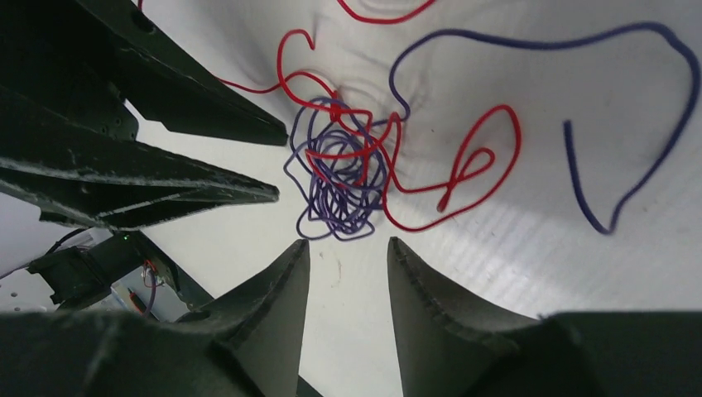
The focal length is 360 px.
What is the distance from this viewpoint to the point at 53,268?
49.9 cm

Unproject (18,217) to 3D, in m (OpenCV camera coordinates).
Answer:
(-0.691, 0.040, 0.741)

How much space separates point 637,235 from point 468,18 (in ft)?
0.313

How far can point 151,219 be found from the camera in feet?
0.550

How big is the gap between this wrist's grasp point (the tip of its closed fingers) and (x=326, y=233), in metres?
0.088

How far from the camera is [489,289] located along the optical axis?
17.5 centimetres

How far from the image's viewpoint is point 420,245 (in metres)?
0.190

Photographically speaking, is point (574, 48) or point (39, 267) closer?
point (574, 48)

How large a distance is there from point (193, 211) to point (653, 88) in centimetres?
18.2

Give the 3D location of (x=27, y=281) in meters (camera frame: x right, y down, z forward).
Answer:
(-0.436, 0.114, 0.480)

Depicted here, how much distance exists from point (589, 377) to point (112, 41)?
0.534 feet

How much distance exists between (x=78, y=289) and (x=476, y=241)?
1.890 ft

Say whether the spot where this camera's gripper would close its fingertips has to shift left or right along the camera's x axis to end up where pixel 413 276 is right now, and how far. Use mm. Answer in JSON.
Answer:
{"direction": "right", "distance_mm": 19}

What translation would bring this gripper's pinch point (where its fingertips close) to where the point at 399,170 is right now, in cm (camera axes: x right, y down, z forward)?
(2.6, -3.1, 2.3)

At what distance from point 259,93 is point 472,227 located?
0.451 ft

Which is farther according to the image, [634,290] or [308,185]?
[308,185]

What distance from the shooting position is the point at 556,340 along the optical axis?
0.033 meters

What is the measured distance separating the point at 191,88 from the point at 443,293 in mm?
129

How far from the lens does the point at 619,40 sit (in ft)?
0.326

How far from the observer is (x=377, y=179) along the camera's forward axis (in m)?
0.183

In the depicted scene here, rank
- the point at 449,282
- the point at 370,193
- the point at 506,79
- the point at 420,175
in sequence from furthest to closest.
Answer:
the point at 370,193, the point at 420,175, the point at 506,79, the point at 449,282

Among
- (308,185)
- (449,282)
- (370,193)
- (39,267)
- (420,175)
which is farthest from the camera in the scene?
(39,267)

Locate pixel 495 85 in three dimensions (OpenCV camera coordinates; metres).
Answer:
(0.052, -0.040, 0.126)

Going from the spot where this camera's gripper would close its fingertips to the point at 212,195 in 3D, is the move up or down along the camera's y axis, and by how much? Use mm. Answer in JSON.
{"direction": "up", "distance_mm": 19}

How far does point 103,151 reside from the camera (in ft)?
0.405

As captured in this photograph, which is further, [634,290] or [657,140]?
[634,290]

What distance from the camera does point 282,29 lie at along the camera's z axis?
6.74 inches
